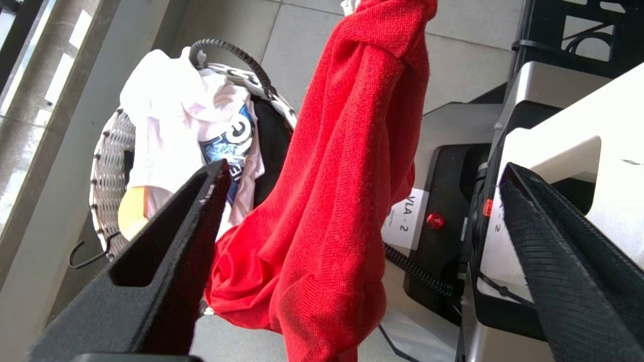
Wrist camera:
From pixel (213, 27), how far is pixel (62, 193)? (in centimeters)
55.1 cm.
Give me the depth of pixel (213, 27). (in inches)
41.6 in.
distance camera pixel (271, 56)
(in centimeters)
102.8 cm.
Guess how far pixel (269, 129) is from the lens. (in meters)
0.643 m.
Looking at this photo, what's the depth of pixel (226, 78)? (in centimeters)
64.0 cm.
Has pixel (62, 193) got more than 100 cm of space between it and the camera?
No.
